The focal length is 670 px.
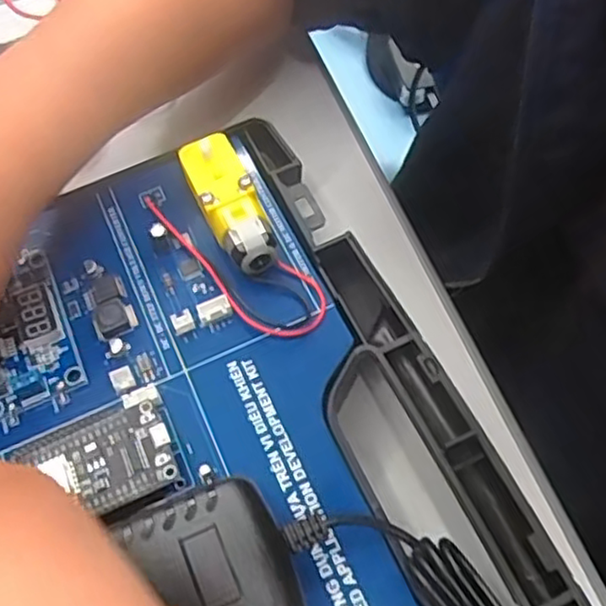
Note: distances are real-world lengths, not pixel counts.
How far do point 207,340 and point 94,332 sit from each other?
4.6 centimetres

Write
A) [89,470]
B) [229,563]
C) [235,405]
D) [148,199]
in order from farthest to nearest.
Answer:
[148,199]
[235,405]
[89,470]
[229,563]

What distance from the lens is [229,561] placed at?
0.200m

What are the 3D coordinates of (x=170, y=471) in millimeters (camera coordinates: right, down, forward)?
(-45, 57, 231)

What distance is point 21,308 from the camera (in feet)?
0.866

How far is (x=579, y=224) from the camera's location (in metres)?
0.266

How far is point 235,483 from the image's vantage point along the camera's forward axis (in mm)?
215

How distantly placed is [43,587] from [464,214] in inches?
11.17

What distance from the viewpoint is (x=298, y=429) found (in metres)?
0.251

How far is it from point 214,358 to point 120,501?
64 mm

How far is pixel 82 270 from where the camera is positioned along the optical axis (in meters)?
0.280

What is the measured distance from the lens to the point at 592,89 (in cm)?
20.9

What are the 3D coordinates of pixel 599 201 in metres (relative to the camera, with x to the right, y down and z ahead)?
(0.108, -0.038, 0.252)

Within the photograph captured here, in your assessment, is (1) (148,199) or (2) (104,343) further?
(1) (148,199)

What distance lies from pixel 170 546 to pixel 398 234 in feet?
0.610

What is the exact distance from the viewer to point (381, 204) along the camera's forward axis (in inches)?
13.28

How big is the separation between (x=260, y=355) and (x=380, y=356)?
1.81 inches

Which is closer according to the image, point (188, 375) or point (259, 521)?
point (259, 521)

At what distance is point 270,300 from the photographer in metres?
0.274

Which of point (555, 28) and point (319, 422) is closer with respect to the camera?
point (555, 28)

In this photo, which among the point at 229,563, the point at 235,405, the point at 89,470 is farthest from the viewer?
the point at 235,405

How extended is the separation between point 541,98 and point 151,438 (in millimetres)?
175

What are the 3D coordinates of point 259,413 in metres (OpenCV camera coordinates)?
(-0.017, 0.041, 0.254)
